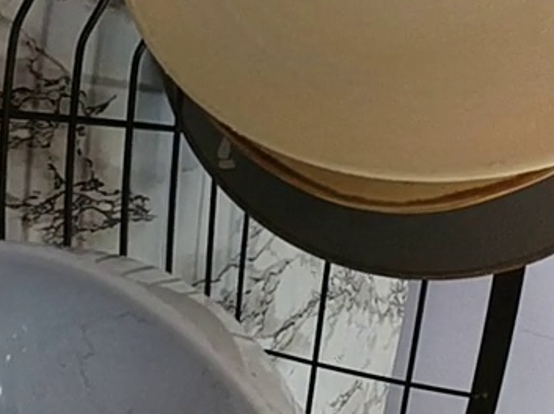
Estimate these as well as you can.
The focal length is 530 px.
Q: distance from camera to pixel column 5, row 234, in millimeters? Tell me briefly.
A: Somewhere near 160 millimeters.
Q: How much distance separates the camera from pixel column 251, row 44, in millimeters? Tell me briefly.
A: Somewhere near 144 millimeters.
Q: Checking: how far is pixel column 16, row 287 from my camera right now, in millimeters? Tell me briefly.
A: 113 millimeters from the camera.
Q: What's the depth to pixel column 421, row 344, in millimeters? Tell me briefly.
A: 737 millimeters.
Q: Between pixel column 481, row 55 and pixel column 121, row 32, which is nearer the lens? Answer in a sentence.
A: Pixel column 481, row 55 is closest.
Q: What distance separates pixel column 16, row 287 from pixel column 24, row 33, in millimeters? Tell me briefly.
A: Just about 91 millimeters.
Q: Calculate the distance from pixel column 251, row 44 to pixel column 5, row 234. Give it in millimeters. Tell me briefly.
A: ~100 millimeters
